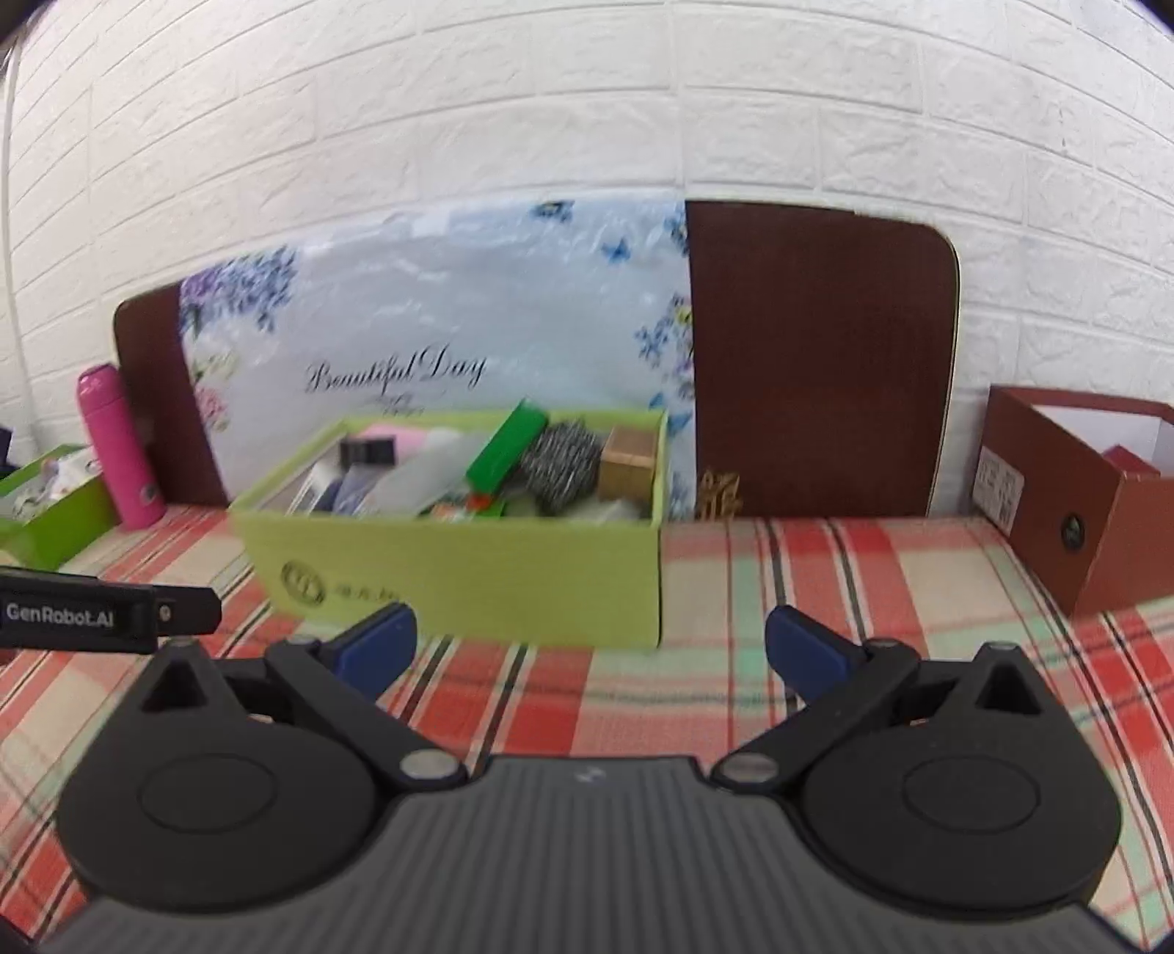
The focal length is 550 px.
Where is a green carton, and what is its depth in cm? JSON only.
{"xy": [507, 444], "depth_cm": 32.2}
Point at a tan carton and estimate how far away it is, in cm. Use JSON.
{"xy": [628, 461], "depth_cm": 31.2}
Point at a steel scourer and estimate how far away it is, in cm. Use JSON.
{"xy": [560, 466], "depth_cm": 31.1}
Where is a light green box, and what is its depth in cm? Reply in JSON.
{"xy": [469, 579], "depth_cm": 29.3}
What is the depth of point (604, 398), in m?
0.405
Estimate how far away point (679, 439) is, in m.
0.411
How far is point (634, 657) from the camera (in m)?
0.300
